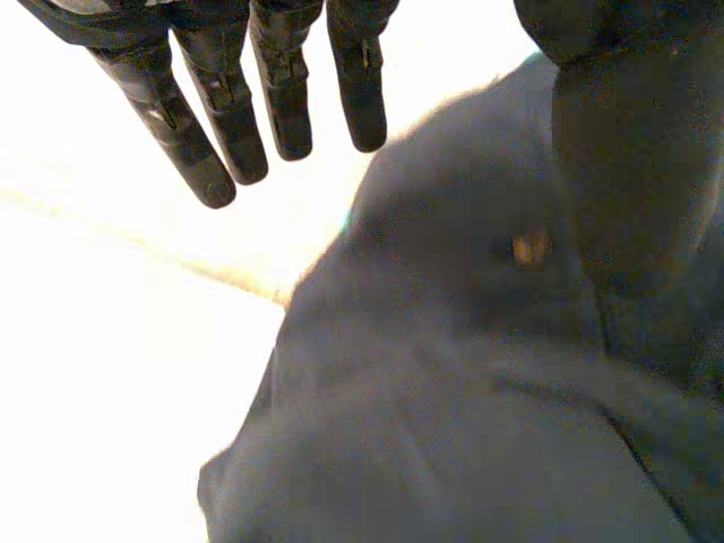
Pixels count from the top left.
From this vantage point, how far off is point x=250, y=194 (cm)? It's 56.5cm away.
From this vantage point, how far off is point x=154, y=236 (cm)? It's 57.3cm away.
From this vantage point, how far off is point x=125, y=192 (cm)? It's 54.7cm away.
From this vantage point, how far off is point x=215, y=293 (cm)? It's 58.0cm away.
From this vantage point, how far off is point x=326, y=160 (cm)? It's 56.1cm away.
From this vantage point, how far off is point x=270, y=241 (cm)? It's 59.0cm away.
